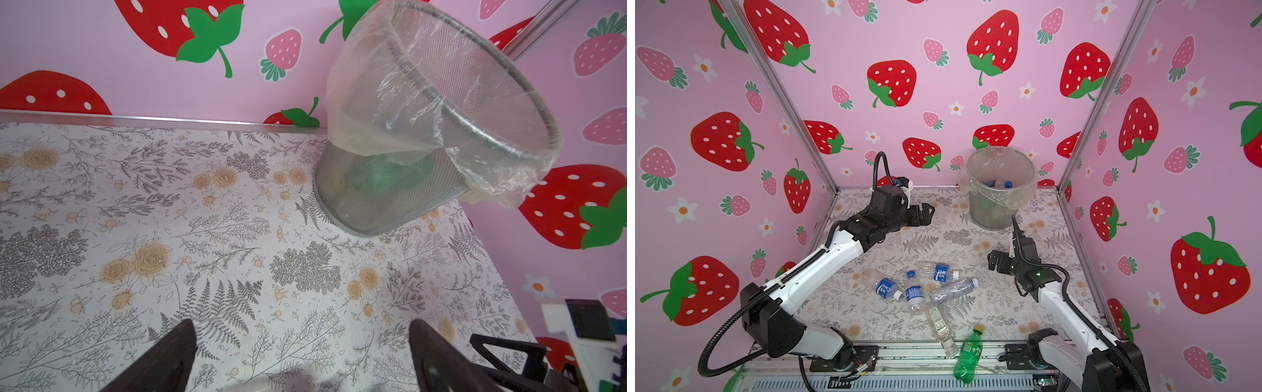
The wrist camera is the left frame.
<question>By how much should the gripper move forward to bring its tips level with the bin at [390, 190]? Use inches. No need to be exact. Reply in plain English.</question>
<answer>The fingertips would come level with the bin at [390, 190] after a forward move of 9 inches.</answer>
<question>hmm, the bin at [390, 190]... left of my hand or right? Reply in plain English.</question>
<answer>Relative to my fingers, the bin at [390, 190] is on my right.</answer>
